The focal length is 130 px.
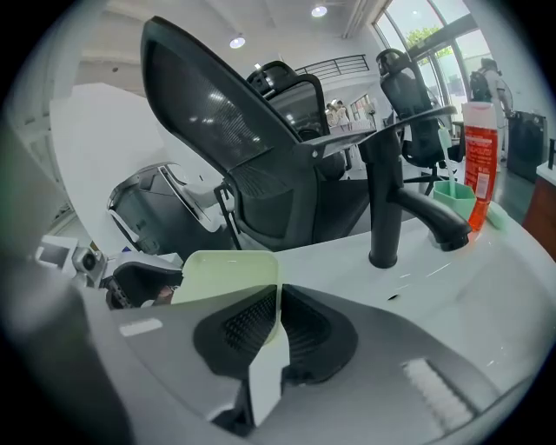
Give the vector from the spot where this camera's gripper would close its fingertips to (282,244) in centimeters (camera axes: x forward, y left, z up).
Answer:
(18.1, -1.1, -0.3)

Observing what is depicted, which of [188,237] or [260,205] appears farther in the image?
[188,237]

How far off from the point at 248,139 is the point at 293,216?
0.565 ft

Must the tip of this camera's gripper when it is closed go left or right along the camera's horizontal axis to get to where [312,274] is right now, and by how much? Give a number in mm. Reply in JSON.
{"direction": "right", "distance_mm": 57}

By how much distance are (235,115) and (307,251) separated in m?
0.268

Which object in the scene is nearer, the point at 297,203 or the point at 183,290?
the point at 183,290

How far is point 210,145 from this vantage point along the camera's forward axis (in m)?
0.325

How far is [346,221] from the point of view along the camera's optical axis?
0.313 metres

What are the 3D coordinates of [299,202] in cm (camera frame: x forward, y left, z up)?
(23.7, -3.3, 3.2)

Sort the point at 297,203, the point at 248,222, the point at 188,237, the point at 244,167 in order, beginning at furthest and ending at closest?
the point at 188,237 → the point at 248,222 → the point at 244,167 → the point at 297,203

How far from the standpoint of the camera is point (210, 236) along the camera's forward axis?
1.087 metres

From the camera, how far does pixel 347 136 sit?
0.648 ft

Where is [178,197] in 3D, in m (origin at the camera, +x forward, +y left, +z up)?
(0.876, 0.815, 0.172)

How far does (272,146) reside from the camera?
0.207 metres

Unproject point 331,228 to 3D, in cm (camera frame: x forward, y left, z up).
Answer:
(30.8, -12.4, -2.2)

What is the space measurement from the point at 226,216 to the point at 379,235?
993mm

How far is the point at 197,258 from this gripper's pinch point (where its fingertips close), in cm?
9.5

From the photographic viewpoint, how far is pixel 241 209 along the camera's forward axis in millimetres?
556

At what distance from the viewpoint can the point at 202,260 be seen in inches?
5.29

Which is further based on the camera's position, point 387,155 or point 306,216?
point 306,216

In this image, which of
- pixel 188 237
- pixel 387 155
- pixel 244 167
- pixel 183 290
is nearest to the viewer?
pixel 387 155

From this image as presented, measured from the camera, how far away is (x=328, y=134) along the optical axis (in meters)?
0.639

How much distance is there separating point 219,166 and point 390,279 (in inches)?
23.36

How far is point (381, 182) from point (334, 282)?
14.4cm

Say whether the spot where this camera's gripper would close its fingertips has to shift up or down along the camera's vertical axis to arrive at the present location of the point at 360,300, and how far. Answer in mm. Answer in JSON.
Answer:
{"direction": "down", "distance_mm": 51}

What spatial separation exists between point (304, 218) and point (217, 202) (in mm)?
857

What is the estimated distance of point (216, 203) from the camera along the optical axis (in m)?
0.938
